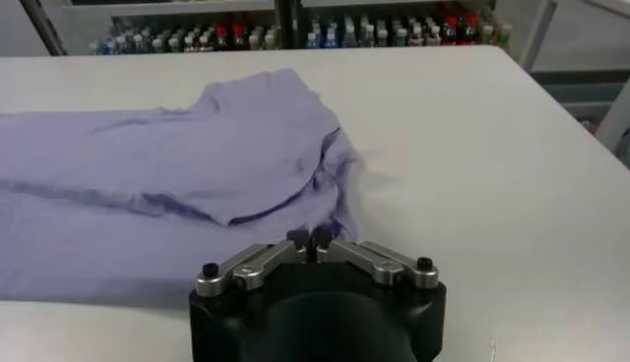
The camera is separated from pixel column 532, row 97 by 18.5 inches.
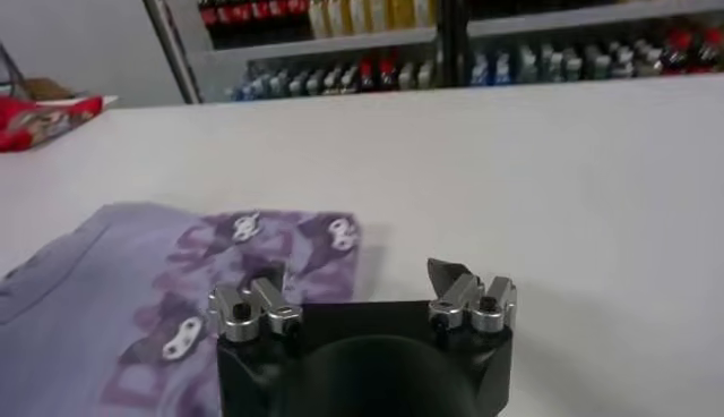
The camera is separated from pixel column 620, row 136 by 15.1 inches.
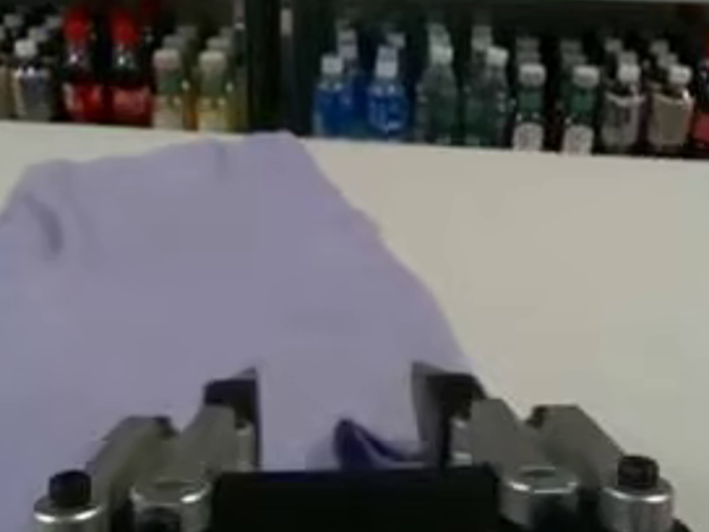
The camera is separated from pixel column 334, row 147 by 19.6 inches.
